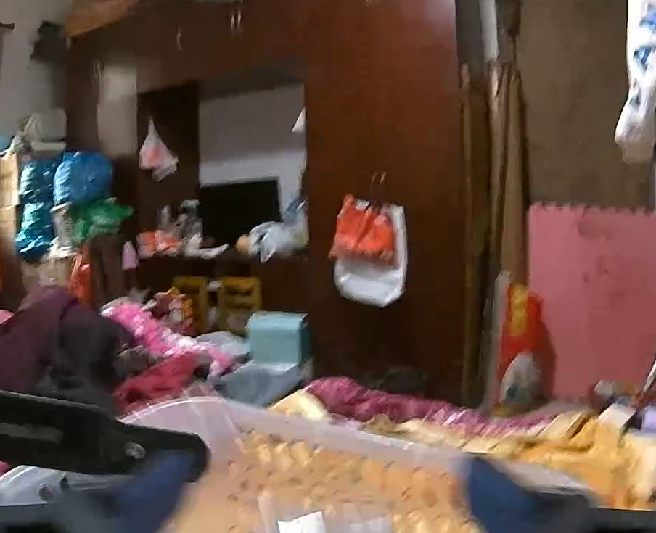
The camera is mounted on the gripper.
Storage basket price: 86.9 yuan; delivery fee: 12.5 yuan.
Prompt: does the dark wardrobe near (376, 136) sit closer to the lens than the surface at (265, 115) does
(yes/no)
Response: yes

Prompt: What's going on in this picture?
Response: A gripper is in front of a pale plastic basket in a cluttered room, with heaps of clothes and fabric, hanging bags and a large dark brown wooden unit behind.

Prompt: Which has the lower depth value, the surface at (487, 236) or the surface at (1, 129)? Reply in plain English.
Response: In this photo, of the surface at (487, 236) and the surface at (1, 129), the one closer to the camera is the surface at (487, 236).

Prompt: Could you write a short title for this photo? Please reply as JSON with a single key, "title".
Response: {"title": "A Cluttered Room Seen from a Gripper"}

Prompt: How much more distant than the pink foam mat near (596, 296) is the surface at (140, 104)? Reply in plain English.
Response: Along the optical axis, the surface at (140, 104) is offset behind the pink foam mat near (596, 296) by 0.71 meters.

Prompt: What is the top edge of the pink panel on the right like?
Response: It has a jagged, toothed edge like an interlocking foam mat.

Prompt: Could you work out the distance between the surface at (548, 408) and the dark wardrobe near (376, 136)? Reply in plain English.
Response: The surface at (548, 408) and the dark wardrobe near (376, 136) are 1.50 meters apart.

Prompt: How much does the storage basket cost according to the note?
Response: 86.9 yuan

